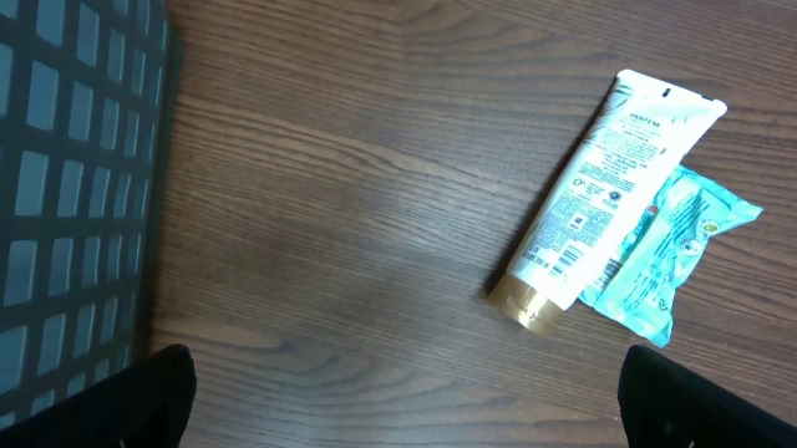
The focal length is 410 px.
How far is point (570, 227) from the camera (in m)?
0.281
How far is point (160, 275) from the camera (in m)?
0.306
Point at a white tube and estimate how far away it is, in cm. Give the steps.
Location: (656, 117)
Edge pixels: (502, 309), (677, 85)
Size in pixels = √((677 − 502)² + (309 − 85)²) = 284 px
Real size ≈ 20.8 cm
Depth = focal length × real size ÷ size in pixels = 410 × 20.8 ÷ 284 = 30.0 cm
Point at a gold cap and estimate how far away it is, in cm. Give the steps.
Location: (516, 298)
Edge pixels: (497, 286), (555, 325)
Size in pixels = √((555 − 497)² + (325 − 286)²) = 70 px
Real size ≈ 4.6 cm
Depth = focal length × real size ÷ size in pixels = 410 × 4.6 ÷ 70 = 26.9 cm
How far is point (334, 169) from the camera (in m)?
0.310
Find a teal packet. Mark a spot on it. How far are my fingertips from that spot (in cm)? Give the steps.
Where the fingertips would meet: pixel (396, 368), depth ≈ 9.5 cm
Teal packet: pixel (695, 210), depth ≈ 28.1 cm
Ahead = object depth − fingertip depth = 28.1 − 9.5 = 18.6 cm
Right of the fingertips ≈ 20.8 cm
Down from the fingertips ≈ -4.4 cm
Distance = √(ahead² + right² + down²) = √(18.6² + 20.8² + (-4.4)²) = 28.2 cm
